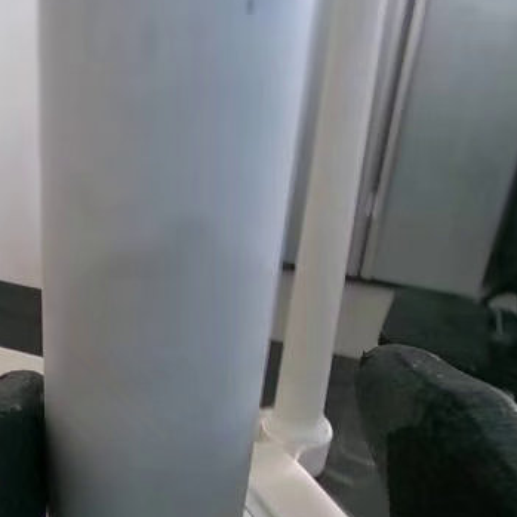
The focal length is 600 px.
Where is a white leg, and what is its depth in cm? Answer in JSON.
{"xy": [175, 64], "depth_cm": 6.4}
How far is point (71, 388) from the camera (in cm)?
7.9
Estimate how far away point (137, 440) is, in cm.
7.8
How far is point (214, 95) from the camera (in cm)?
6.5
